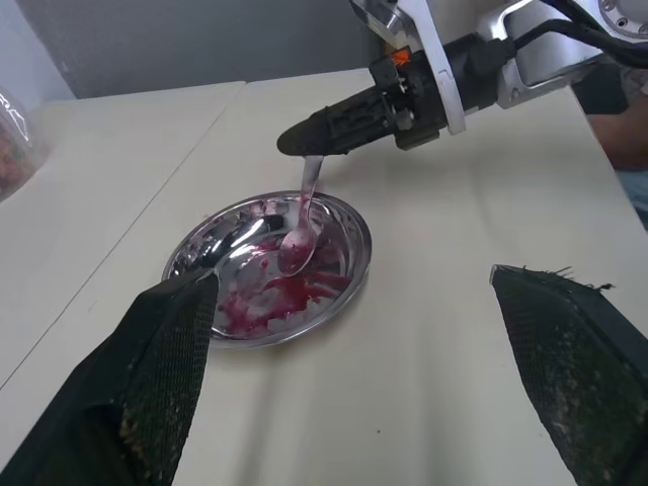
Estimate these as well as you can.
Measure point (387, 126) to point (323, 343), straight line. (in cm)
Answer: 14.0 centimetres
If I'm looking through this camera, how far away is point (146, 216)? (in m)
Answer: 0.369 metres
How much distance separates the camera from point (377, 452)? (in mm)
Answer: 182 millimetres
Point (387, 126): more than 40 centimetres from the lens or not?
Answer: No
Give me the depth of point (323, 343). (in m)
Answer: 0.230 metres
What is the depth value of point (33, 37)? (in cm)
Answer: 72.5 centimetres
